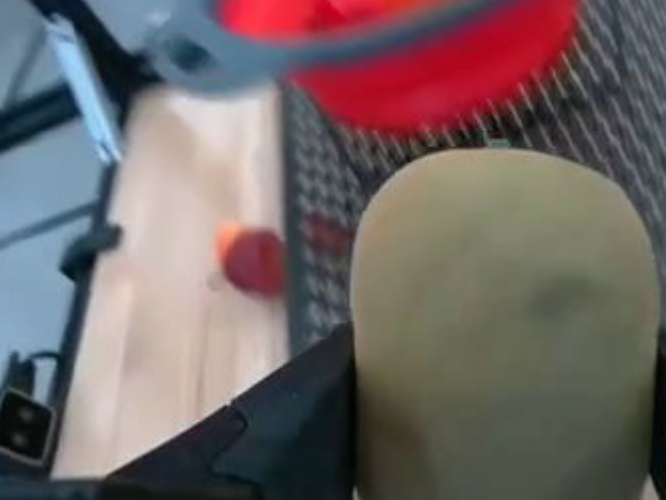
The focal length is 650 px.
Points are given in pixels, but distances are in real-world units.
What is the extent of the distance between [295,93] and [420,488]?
0.304 m

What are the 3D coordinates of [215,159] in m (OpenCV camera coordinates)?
(-0.105, -0.084, 0.620)

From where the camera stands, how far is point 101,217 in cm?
64.0

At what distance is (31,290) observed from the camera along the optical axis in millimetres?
2171

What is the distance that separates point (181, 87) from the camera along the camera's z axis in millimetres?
254

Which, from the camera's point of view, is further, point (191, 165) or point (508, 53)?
point (191, 165)

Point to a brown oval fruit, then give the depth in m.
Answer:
(502, 352), 0.082 m

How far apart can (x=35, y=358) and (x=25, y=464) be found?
99mm

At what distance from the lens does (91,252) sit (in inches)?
23.70

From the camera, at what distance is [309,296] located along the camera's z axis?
0.269m

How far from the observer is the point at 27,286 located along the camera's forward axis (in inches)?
86.24

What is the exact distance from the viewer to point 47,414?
18.92 inches

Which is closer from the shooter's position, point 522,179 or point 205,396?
point 522,179

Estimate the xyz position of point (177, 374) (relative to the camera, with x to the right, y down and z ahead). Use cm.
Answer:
(-10.5, 8.6, 47.1)

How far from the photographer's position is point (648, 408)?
0.086m

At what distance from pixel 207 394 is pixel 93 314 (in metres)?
0.159

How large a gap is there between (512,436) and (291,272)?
20.5 cm

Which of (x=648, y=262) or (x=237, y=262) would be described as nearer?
(x=648, y=262)
